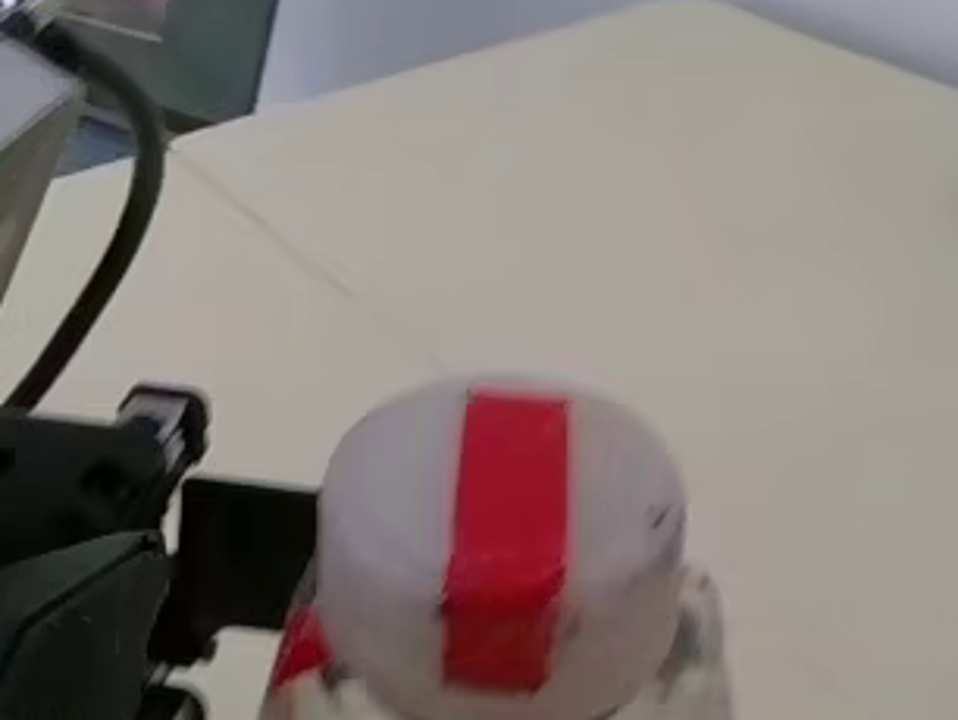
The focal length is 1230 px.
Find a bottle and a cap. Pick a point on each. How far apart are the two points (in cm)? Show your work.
Bottle: pixel (505, 640), depth ≈ 11.2 cm
Cap: pixel (505, 518), depth ≈ 11.5 cm
Offset in the image plane ≈ 1.1 cm
Depth offset = 11.5 - 11.2 = 0.3 cm
Total distance = √(offset in the image plane² + depth offset²) = √(1.1² + 0.3²) = 1.1 cm
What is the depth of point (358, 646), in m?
0.118
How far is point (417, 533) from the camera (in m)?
0.114
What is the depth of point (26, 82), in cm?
12.2
